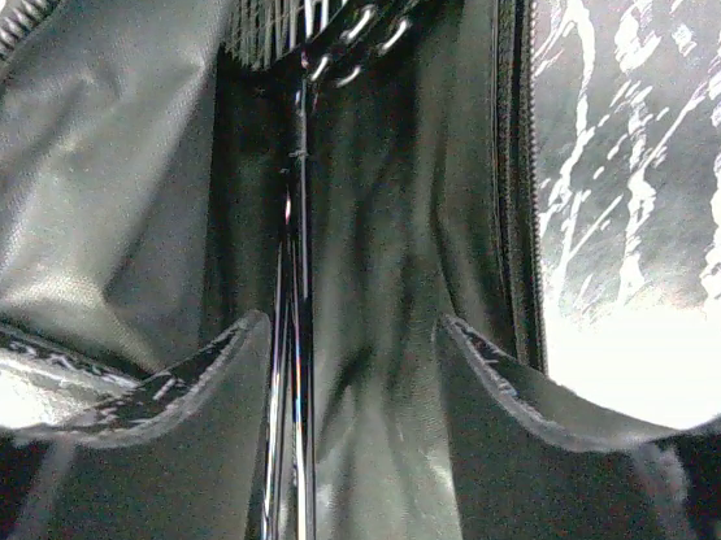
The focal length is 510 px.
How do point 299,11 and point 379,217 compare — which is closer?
point 299,11

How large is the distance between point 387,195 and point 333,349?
7.5 centimetres

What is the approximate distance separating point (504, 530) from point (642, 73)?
8.40 inches

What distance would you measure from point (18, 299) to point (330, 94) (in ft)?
0.519

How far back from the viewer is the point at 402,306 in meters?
0.228

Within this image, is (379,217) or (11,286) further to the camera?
(379,217)

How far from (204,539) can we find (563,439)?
6.4 cm

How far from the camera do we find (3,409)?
8.3 cm

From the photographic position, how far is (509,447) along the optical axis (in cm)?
7.9

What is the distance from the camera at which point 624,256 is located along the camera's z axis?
0.226m

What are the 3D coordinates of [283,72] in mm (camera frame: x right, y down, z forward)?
(-29, -75, 192)

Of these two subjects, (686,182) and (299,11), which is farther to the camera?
(686,182)

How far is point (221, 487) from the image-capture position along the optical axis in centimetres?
9.9

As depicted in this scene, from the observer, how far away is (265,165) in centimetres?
21.2

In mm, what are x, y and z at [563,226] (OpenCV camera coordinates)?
(91, -20, 229)

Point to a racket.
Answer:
[295,269]

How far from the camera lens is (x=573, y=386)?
0.232 meters

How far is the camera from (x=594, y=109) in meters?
0.224
